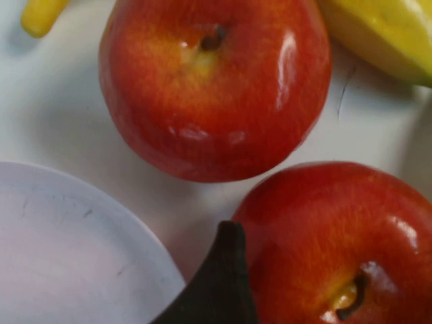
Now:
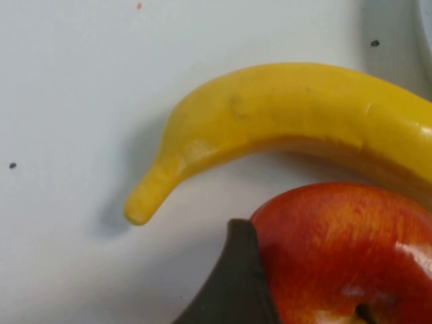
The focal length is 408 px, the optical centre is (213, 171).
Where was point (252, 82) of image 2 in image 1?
out of view
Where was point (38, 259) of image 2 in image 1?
out of view
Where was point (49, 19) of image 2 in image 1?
out of view
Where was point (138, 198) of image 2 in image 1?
[35, 10]
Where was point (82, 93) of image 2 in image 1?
out of view
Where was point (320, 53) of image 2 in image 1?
out of view
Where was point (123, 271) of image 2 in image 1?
[36, 89]
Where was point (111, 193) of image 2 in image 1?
[19, 19]
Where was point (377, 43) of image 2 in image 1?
out of view
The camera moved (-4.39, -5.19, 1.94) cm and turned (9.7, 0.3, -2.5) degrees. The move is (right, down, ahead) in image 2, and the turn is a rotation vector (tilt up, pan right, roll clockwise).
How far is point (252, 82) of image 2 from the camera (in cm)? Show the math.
Match in image 1: out of view, so can't triangulate
Depth by eye ≈ 15.9 cm
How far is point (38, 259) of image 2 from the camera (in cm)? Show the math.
Match in image 1: out of view, so can't triangulate
Depth by eye ≈ 17.9 cm
